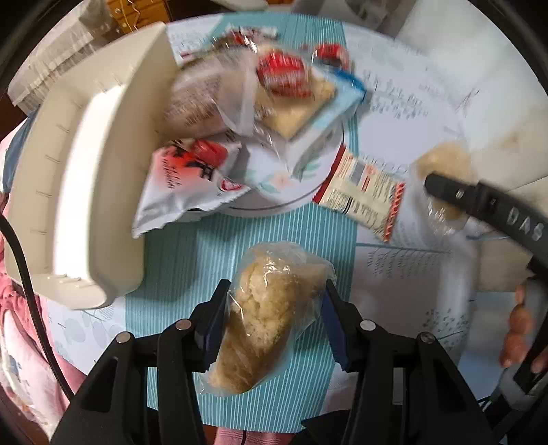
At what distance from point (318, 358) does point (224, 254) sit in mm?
102

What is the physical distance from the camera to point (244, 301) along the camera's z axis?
0.10m

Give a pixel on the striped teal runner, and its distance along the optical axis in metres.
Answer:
(192, 246), 0.134 metres

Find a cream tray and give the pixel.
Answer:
(86,171)

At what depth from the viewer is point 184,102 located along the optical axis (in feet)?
0.46

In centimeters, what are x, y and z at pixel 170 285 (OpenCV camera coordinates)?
(-7.0, 3.6, 13.0)

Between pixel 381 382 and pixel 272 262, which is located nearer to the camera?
pixel 381 382

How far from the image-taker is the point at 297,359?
13.3cm

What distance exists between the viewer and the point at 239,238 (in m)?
0.14

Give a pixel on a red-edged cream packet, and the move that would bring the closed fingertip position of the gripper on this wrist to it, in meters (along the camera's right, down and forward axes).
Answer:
[363,192], offset (0.069, -0.065, 0.018)

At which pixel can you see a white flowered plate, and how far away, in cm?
[308,192], 14.4 cm

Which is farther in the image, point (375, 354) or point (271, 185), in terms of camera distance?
point (271, 185)

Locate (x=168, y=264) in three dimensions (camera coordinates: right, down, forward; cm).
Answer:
(-7.1, 2.2, 13.1)

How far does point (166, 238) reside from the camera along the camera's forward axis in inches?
5.21

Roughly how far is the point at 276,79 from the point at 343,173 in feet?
0.30

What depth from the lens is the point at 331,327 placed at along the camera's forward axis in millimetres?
89

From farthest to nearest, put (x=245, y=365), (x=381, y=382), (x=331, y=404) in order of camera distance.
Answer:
1. (x=331, y=404)
2. (x=245, y=365)
3. (x=381, y=382)

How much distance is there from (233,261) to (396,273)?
4.94 inches

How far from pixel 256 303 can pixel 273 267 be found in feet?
0.06

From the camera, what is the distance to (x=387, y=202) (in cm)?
15.0

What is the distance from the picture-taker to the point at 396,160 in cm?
15.5
